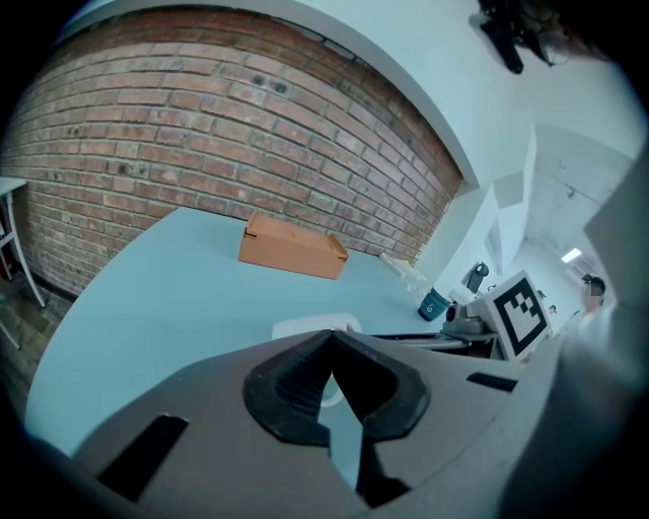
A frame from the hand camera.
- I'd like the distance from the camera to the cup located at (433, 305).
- The scene depth at the cup located at (433, 305) is 37.3 centimetres.
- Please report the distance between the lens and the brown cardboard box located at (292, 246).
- The brown cardboard box located at (292, 246) sits 30.9 centimetres from the camera.
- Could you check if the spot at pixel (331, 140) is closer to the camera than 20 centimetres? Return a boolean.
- false
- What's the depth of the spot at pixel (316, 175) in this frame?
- The picture puts the spot at pixel (316, 175) at a depth of 47.6 centimetres.
